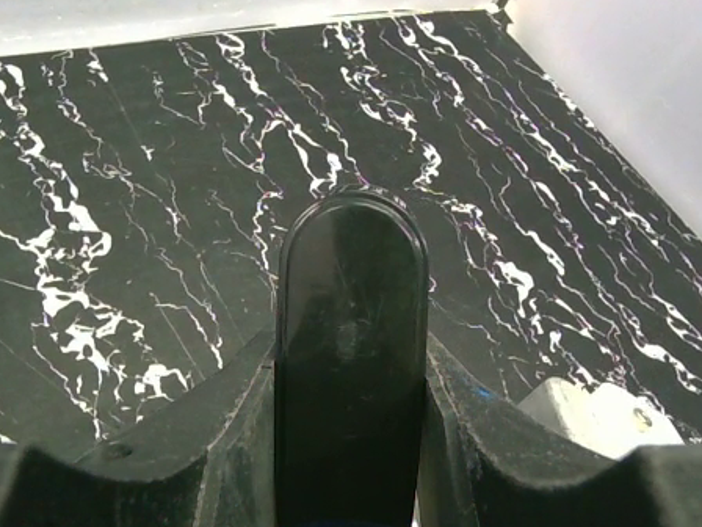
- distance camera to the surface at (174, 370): 0.403 m
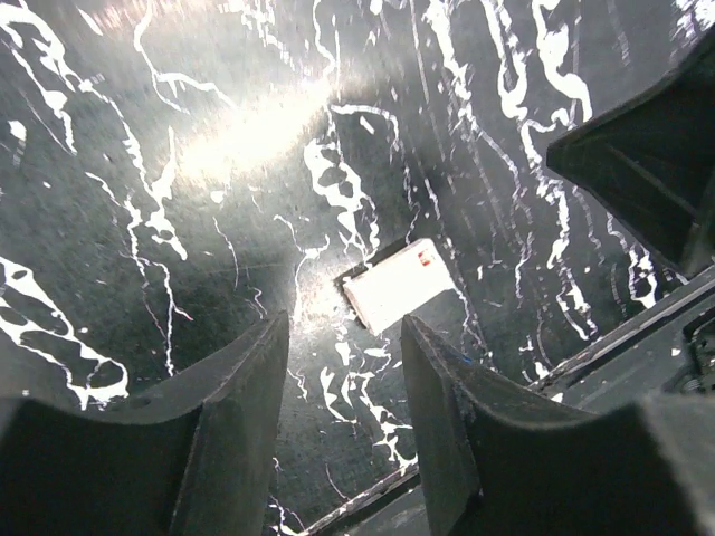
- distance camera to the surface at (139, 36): 0.207 m
